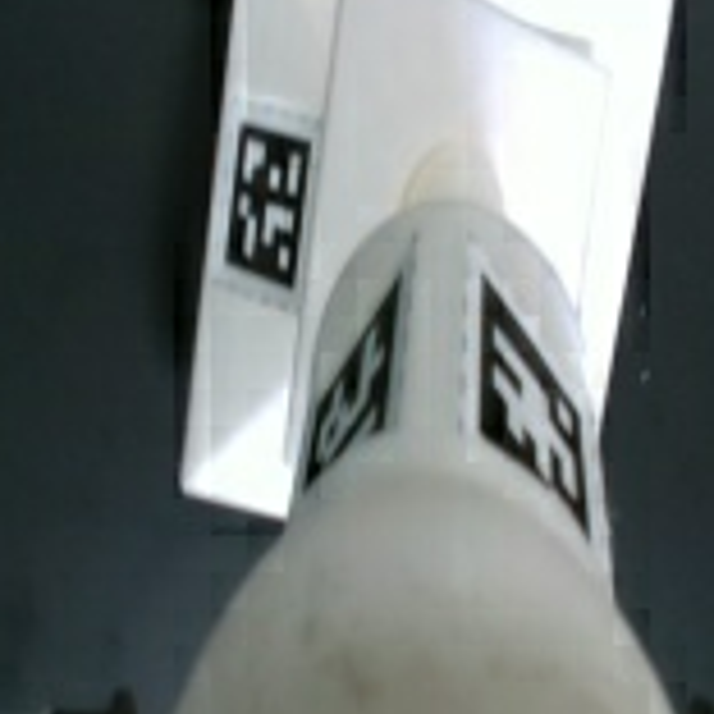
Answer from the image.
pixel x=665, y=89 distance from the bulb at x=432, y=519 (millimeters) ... 174
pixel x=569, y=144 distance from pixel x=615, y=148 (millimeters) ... 46
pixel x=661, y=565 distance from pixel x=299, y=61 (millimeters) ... 151
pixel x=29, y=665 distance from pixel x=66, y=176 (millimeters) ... 75
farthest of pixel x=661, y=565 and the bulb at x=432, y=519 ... pixel x=661, y=565
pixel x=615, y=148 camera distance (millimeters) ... 180
